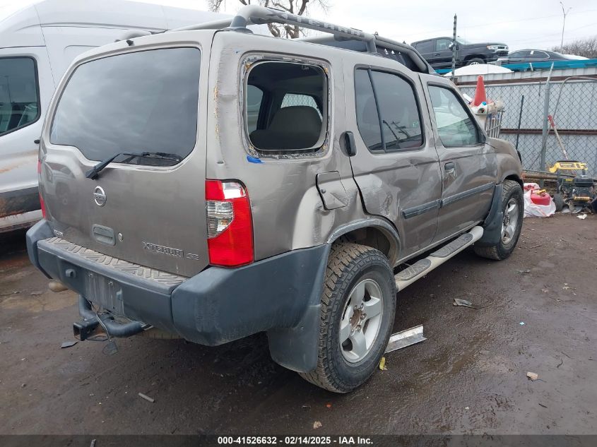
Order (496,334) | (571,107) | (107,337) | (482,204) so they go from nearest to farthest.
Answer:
(107,337) < (496,334) < (482,204) < (571,107)

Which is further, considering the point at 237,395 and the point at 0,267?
the point at 0,267

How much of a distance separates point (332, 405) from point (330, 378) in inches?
10.2

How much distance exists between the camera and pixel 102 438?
242 cm

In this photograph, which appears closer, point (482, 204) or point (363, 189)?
point (363, 189)

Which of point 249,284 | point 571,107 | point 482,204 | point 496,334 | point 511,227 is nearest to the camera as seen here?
point 249,284

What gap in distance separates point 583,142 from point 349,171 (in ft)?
25.9

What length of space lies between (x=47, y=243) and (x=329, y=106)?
194 cm

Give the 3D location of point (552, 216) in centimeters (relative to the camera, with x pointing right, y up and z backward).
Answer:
(399, 11, -690)

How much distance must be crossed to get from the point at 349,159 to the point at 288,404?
1527 millimetres

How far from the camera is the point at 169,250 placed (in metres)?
2.18

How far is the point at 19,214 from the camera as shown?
5.17 meters

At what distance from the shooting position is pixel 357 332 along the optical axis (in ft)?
9.21

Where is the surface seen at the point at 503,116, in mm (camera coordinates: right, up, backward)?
(4406, 2294, -9430)

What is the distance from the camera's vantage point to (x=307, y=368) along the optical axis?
2389 millimetres

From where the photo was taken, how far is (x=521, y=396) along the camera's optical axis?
2.70 m

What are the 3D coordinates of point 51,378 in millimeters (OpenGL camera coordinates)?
(-1679, -1055, -2977)

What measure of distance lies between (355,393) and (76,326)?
1722mm

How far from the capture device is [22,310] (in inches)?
158

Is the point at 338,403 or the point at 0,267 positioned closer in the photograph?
the point at 338,403

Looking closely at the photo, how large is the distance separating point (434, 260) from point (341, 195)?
58.6 inches

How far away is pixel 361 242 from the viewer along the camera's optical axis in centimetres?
304

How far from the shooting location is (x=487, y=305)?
13.0 feet
